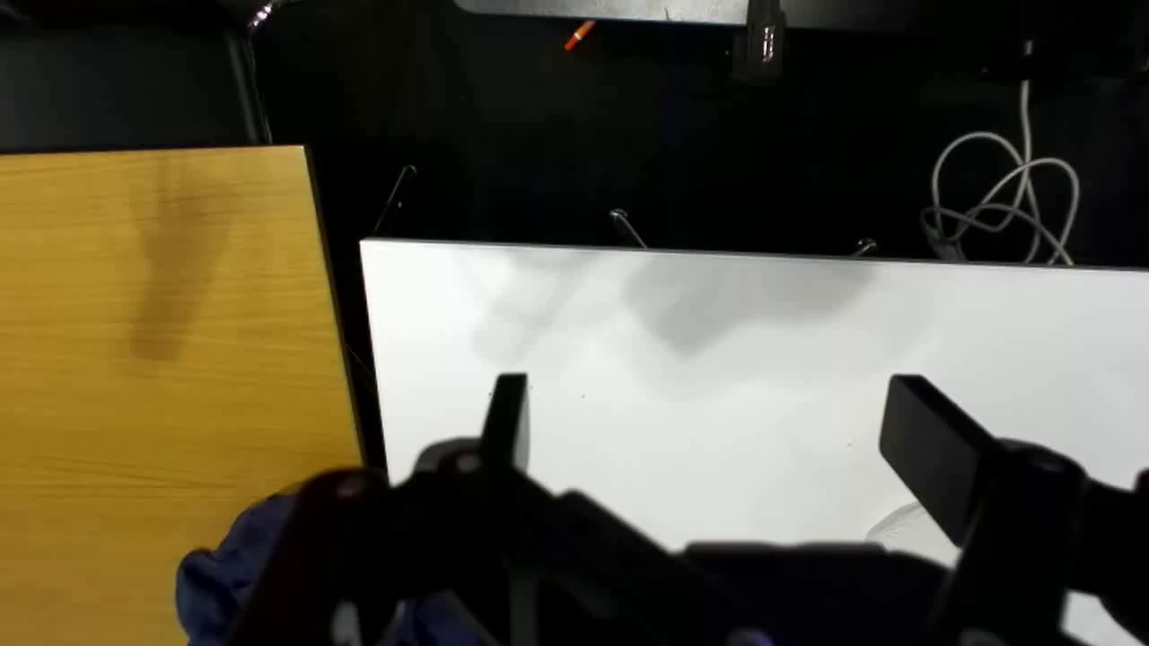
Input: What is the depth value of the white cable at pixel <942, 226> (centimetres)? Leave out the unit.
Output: 120.6
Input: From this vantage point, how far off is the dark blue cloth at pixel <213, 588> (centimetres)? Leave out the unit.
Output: 71.9
